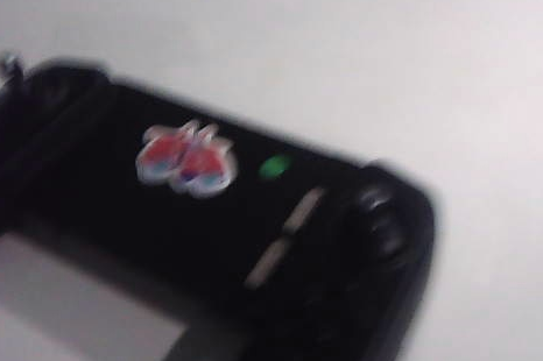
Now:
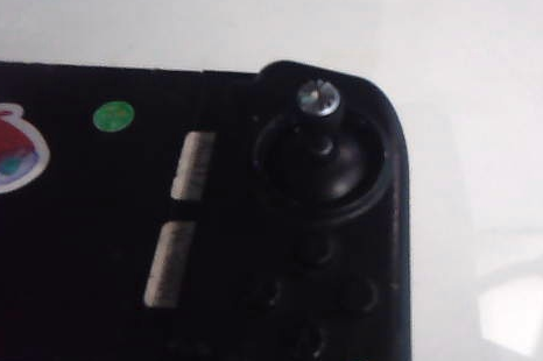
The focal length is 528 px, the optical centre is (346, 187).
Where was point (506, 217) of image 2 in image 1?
hidden
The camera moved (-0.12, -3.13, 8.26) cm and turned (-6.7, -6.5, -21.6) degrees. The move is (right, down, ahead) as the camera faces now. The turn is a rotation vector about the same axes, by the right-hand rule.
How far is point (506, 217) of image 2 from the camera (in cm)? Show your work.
Same point in image 1: hidden, so can't triangulate
Depth by eye ~ 15.5 cm
